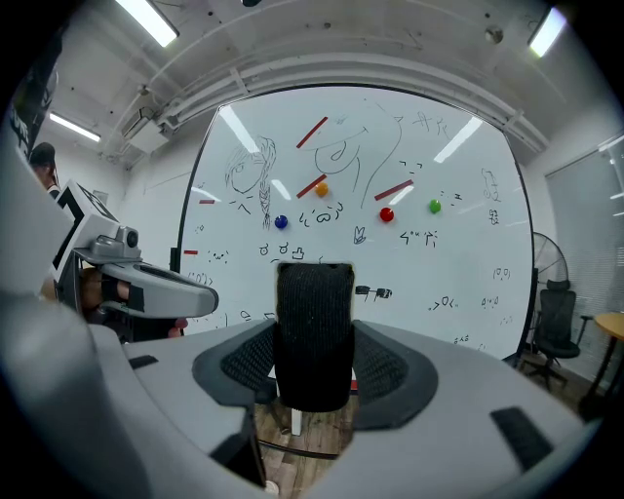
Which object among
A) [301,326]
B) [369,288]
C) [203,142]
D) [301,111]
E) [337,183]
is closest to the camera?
[301,326]

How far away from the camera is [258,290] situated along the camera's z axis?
1.038ft

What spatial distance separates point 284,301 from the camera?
10.0 centimetres

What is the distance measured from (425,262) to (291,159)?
0.391 metres

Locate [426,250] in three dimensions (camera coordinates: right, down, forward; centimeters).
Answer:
(24.2, 0.6, 27.2)

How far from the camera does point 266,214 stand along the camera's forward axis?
0.326m

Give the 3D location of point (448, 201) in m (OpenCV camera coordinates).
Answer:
(0.318, -0.112, 0.270)

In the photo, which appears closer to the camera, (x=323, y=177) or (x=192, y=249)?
(x=323, y=177)

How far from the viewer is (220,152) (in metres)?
0.364

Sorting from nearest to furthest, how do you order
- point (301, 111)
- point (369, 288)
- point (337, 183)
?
1. point (369, 288)
2. point (337, 183)
3. point (301, 111)

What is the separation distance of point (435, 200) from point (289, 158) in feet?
1.181

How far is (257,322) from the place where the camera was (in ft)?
0.318

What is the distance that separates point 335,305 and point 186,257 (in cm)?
47.0

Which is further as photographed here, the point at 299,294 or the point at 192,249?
the point at 192,249

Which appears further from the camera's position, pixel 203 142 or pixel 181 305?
pixel 203 142

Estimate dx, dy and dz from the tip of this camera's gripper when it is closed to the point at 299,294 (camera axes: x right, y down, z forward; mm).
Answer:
(-3, -21, -9)

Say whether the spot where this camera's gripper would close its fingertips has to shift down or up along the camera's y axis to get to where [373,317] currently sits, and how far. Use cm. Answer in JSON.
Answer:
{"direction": "down", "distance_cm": 9.1}

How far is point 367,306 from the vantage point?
282 mm

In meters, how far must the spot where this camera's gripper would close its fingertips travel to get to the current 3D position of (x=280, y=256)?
0.221

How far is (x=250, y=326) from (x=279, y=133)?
0.452 meters

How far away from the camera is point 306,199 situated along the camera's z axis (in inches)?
12.41

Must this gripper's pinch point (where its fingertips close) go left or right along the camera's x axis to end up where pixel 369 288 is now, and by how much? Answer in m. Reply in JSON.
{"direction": "right", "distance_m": 0.119}

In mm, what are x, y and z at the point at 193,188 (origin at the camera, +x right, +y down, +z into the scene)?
(-380, -189, 369)

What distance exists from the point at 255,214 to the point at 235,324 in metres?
0.277

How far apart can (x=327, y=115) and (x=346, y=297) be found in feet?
1.522

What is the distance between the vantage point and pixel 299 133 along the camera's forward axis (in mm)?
331

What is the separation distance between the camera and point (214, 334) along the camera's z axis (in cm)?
6.6
